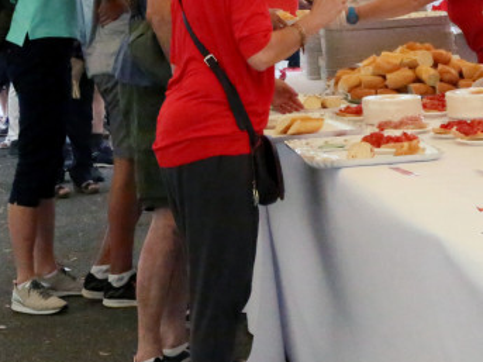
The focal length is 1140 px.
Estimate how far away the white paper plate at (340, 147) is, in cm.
262.1
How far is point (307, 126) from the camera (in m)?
3.055
